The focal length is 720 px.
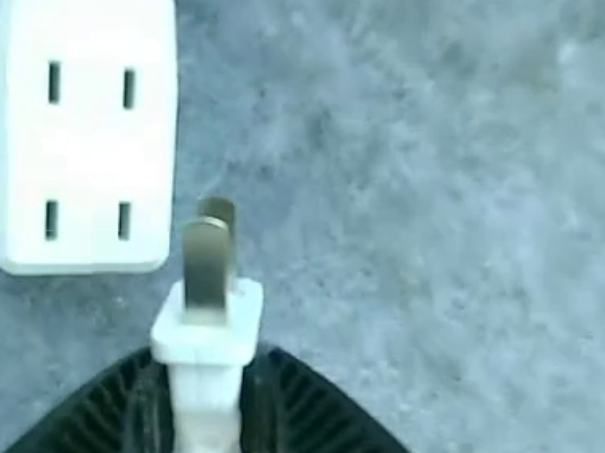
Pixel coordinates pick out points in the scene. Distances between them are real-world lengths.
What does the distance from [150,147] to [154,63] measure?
1.3 centimetres

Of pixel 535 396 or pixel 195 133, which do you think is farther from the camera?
pixel 535 396

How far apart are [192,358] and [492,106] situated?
7.8 cm

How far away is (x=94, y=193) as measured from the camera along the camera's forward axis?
112 mm

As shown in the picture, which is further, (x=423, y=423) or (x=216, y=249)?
(x=423, y=423)

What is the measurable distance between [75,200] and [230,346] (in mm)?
34

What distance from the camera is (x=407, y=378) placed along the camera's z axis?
15.2cm

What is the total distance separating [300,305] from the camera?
144 millimetres

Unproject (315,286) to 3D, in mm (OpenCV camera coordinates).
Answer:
(3, 12, 144)

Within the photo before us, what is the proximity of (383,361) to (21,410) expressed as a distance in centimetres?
7.3

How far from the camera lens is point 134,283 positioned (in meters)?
0.14

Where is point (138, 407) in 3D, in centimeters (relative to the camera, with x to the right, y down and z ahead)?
(-2.5, 2.7, 10.6)

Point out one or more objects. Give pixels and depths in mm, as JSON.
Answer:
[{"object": "outlet block", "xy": [82, 106], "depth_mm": 110}]

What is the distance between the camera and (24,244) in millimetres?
110

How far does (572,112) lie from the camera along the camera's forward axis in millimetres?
147

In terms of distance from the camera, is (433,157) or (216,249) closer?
(216,249)

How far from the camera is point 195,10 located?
0.13 metres

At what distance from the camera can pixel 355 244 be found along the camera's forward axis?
0.472ft
